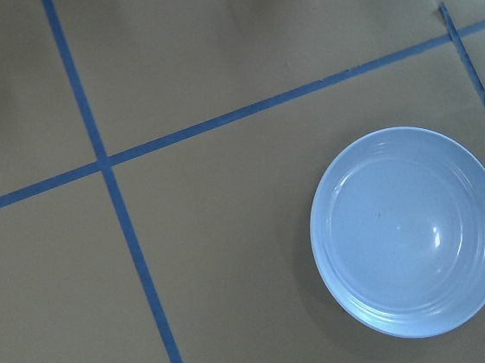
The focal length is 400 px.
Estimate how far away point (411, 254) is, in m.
0.411
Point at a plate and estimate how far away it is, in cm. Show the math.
Pixel: (409, 224)
Edges: (409, 127), (409, 337)
Apparent size = 337 − 127 = 210 px
True size ≈ 20.2 cm
Distance = focal length × true size ÷ apparent size = 400 × 20.2 ÷ 210 = 38.5 cm
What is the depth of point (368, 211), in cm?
41.1
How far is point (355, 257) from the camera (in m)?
0.401
